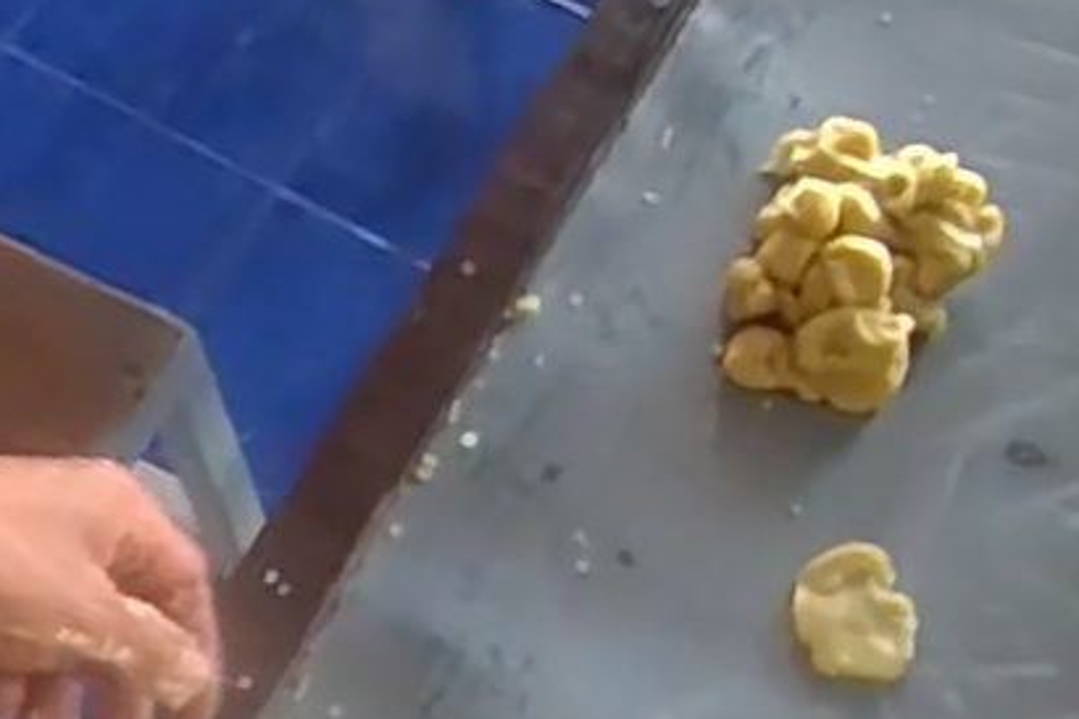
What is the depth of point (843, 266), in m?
0.67
